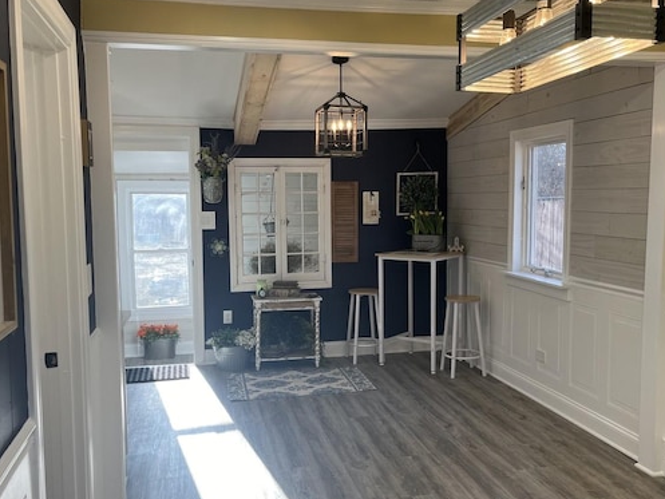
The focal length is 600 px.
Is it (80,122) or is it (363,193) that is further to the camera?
(363,193)

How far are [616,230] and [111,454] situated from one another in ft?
9.84

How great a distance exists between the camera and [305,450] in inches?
144

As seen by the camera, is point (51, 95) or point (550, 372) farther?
point (550, 372)

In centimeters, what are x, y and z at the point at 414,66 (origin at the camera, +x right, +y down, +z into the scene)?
(61, -137, 451)

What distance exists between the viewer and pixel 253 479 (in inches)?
129

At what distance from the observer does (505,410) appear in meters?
4.28

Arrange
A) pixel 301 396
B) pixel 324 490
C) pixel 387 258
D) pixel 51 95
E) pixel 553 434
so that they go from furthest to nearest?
pixel 387 258, pixel 301 396, pixel 553 434, pixel 324 490, pixel 51 95

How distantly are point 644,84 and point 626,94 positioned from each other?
0.14m

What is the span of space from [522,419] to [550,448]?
0.48 metres

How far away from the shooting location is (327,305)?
18.9 feet

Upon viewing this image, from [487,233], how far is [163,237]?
3.35m

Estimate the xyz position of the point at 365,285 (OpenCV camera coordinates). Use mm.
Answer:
(325, 351, 5844)

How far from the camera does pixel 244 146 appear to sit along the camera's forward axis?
5458 millimetres

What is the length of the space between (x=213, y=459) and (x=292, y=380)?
1530mm

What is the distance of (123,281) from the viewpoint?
6292 mm

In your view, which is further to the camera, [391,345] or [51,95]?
[391,345]

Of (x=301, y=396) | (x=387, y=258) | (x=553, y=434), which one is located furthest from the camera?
(x=387, y=258)

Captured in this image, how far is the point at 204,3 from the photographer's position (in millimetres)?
2564

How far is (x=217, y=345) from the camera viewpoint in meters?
5.35

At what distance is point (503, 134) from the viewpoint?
4.75m

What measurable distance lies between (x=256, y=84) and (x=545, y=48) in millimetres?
2960

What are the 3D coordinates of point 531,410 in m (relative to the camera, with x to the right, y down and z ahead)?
(1.42, 1.14, 4.27)
